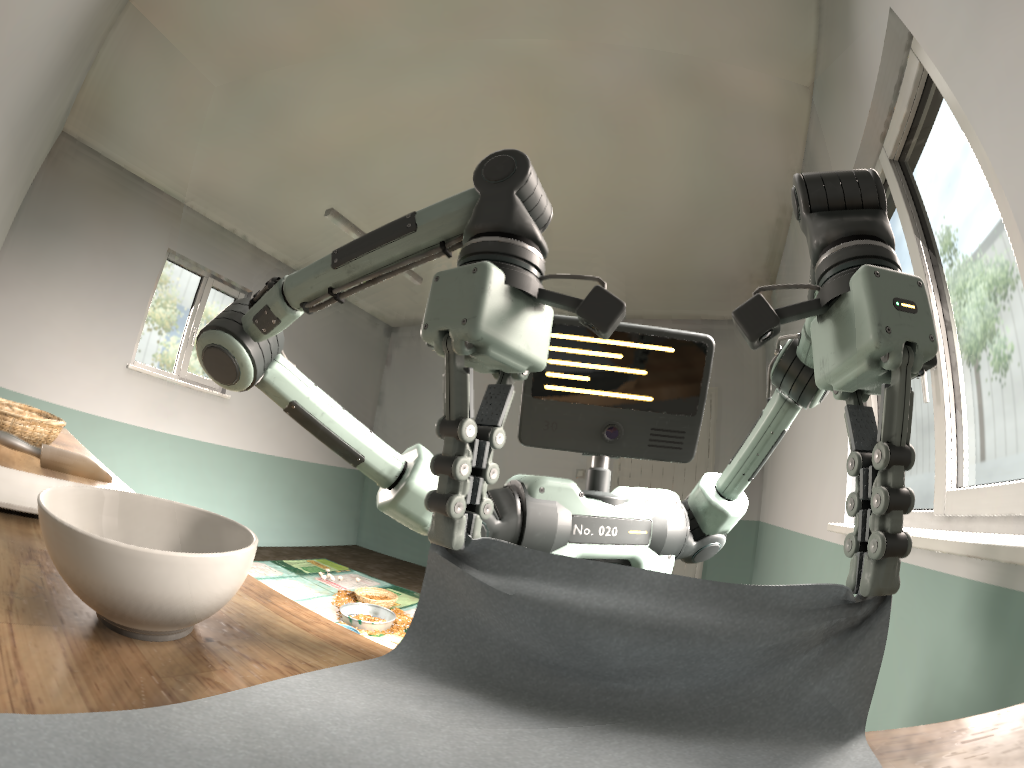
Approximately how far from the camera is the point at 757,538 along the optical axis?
3144 mm

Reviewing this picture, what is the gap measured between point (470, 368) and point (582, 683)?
20.5 cm

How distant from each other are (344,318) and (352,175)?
93.63 inches

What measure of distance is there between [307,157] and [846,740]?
2984 mm

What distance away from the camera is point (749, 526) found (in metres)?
3.201

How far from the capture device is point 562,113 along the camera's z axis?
1.794m

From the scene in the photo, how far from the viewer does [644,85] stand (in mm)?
1534

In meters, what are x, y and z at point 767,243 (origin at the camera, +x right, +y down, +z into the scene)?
(1.685, -0.926, 2.459)

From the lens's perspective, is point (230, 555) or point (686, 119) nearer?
point (230, 555)

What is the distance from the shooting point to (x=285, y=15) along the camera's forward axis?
122.4 centimetres

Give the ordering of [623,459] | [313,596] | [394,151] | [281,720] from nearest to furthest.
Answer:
[281,720] → [394,151] → [313,596] → [623,459]

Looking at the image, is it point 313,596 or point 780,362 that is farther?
point 313,596

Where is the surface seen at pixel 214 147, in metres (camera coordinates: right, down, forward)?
(-1.894, -1.506, 2.063)

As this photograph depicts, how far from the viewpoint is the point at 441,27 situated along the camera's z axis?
135.6 centimetres

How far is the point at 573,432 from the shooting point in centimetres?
59.9

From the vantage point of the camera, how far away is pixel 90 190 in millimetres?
1898

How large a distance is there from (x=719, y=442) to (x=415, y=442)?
10.256 ft

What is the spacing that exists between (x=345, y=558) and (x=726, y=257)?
429.0cm

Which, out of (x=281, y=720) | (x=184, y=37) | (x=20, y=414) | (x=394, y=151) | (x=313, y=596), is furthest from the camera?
(x=313, y=596)

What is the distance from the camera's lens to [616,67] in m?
1.469

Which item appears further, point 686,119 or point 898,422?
point 686,119

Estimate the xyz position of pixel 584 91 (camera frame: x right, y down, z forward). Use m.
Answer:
(0.322, -1.299, 1.636)

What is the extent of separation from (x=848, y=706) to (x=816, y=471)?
6.556 ft
